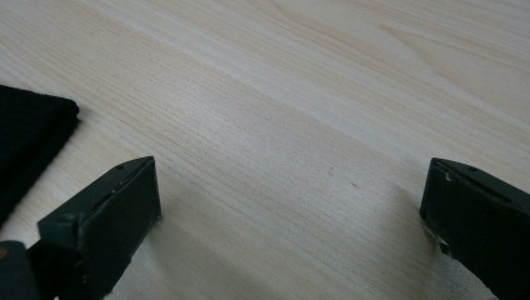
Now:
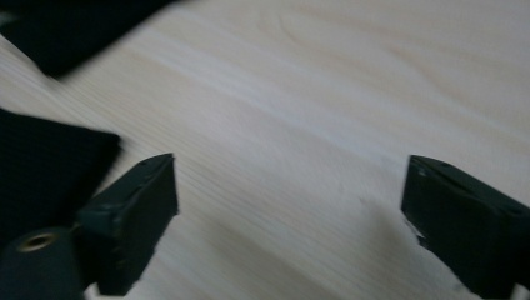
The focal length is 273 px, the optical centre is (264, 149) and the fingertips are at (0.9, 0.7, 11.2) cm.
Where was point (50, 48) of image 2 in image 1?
out of view
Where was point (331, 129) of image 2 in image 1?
[321, 107]
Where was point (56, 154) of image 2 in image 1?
out of view
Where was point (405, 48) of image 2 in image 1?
[399, 26]
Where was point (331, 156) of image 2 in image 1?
[321, 136]
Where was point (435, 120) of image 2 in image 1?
[431, 102]
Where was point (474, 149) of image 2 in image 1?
[472, 134]
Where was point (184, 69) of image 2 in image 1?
[156, 34]
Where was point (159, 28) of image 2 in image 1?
out of view
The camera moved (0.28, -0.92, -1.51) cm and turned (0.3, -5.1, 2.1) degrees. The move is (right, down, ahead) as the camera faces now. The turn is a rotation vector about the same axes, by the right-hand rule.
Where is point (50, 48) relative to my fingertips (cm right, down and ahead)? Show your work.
Same point in image 1: out of view, so can't triangulate
Estimated depth ≈ 17.6 cm
Right of the camera ≈ -14.0 cm
Down from the camera ≈ -6.6 cm
Offset = (right, down, depth) - fingertips = (-14.0, -6.6, 17.6) - (0.9, 0.7, 11.2) = (-14.9, -7.3, 6.4) cm
Between the fingers? no
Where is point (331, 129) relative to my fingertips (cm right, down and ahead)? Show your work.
Same point in image 1: (321, 107)
Lens distortion: small
With the camera's turn undone = (321, 107) rotated by (-0.3, 5.1, -2.1) degrees = (345, 105)
Disparity in y = 105 - 129 = -24 px
Pixels from centre = 105 - 149 = -44 px
Depth = (focal length · move down - pixels from centre · move ahead) / disparity = (273 · (-0.92) - (-44) · (-1.51)) / (-24) = (-251.16 - 66.44) / (-24) = -317.6 / (-24) = 13.2 cm
Right of the camera = (x - centre x) · depth / focal length = (331 - 264) · 13.2 / 273 = 3.2 cm
Down from the camera = (y - centre y) · depth / focal length = (129 - 149) · 13.2 / 273 = -1.0 cm
Offset = (right, down, depth) - fingertips = (3.2, -1.0, 13.2) - (0.9, 0.7, 11.2) = (2.3, -1.7, 2.0) cm
Between the fingers? no
